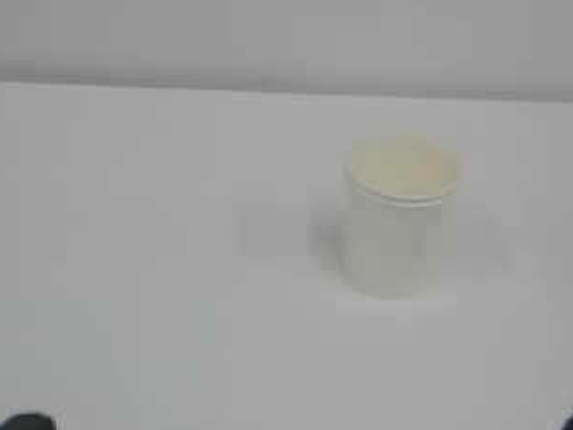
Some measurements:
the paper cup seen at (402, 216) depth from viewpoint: 21.4 inches
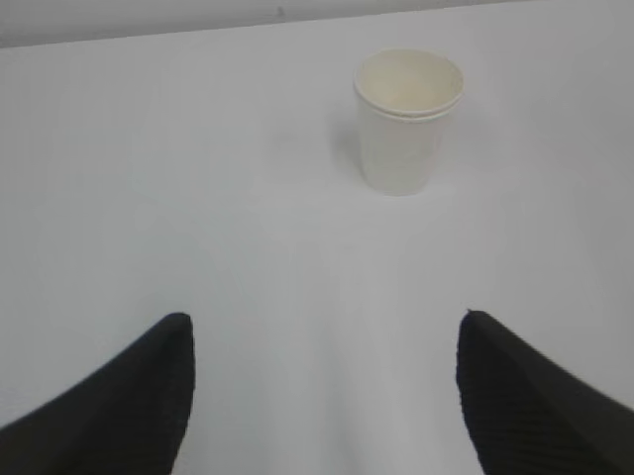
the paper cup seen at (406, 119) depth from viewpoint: 12.0 inches
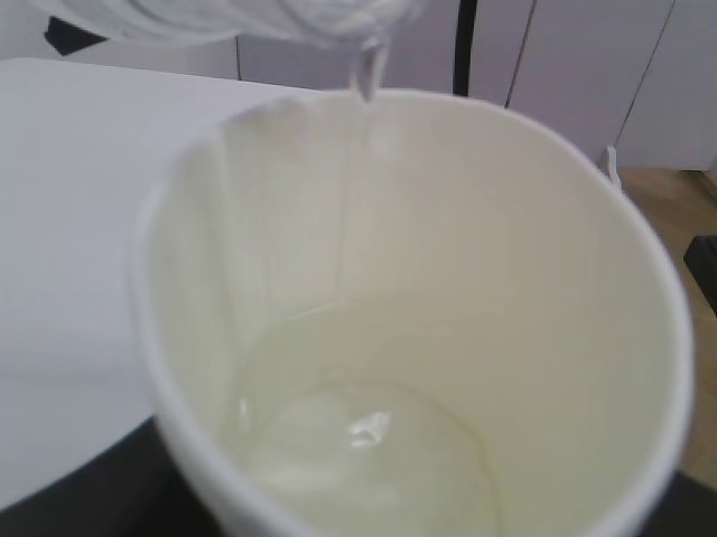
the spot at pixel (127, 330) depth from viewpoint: 13.9 inches
